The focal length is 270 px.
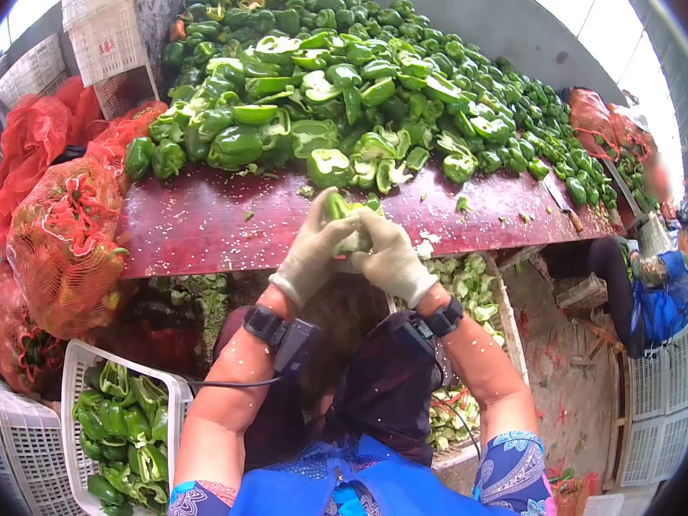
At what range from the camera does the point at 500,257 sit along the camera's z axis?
91.6 centimetres

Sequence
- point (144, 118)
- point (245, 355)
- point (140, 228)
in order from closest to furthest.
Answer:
point (245, 355) < point (140, 228) < point (144, 118)

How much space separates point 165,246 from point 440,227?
1.939ft

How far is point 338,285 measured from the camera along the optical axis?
2.841ft

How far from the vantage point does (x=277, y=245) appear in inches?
19.09

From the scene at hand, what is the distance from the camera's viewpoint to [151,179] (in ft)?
1.640

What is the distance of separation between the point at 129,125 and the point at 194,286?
55.9 cm

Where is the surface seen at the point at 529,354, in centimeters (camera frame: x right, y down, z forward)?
(75.9, 39.9, 83.2)

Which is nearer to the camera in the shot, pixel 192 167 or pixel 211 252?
pixel 211 252

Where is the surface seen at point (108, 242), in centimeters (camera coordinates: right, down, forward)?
(-47.6, -2.8, 37.7)

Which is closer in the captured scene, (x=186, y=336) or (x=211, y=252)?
(x=211, y=252)

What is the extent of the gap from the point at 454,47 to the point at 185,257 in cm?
112.6

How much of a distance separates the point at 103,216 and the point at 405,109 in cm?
79.8

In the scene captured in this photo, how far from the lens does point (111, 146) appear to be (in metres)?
0.466

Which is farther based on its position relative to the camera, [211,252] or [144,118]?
[144,118]

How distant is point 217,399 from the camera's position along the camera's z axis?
25.4 centimetres

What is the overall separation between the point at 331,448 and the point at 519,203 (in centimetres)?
81.4

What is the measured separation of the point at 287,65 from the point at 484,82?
2.489 feet

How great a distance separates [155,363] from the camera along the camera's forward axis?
605 mm

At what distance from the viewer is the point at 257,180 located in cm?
54.4

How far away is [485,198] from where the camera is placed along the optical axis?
658 mm

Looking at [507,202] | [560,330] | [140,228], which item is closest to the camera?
[140,228]

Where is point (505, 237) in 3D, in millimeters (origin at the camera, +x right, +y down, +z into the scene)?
(425, -51, 603)
